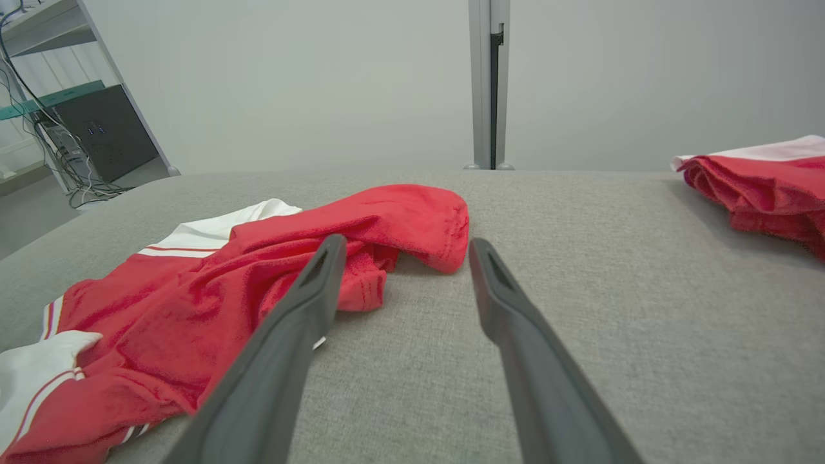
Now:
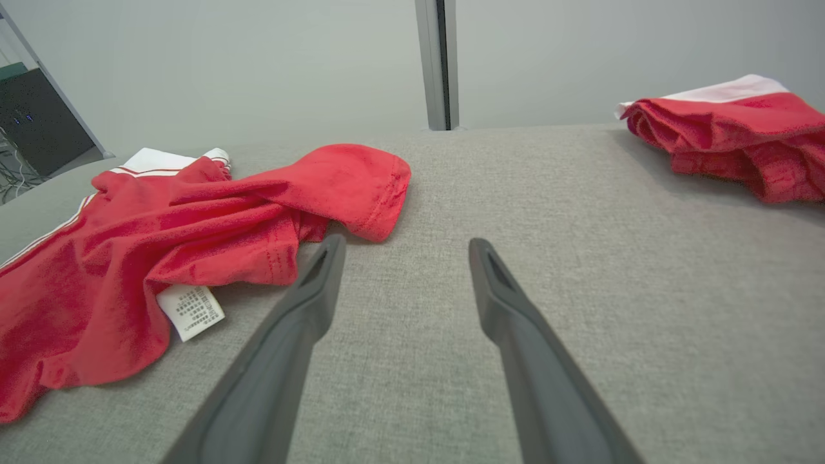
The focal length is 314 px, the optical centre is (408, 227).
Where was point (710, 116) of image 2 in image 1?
[773, 181]
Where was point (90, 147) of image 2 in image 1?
[153, 158]
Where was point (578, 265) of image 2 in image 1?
[643, 316]
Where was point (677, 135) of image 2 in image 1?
[738, 195]
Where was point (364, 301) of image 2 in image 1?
[438, 333]
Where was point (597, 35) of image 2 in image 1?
[648, 83]
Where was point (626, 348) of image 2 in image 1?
[694, 400]
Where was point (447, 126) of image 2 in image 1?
[492, 162]
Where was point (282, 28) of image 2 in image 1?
[345, 67]
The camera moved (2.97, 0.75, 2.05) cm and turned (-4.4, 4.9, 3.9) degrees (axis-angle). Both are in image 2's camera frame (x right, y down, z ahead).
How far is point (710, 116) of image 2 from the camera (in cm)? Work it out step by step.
In image 1: (773, 181)
Lens distortion: too large to triangulate
Depth by eye ≈ 17.7 cm
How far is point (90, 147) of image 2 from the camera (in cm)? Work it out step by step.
In image 1: (153, 158)
Lens distortion: too large to triangulate
Depth by eye ≈ 166.9 cm
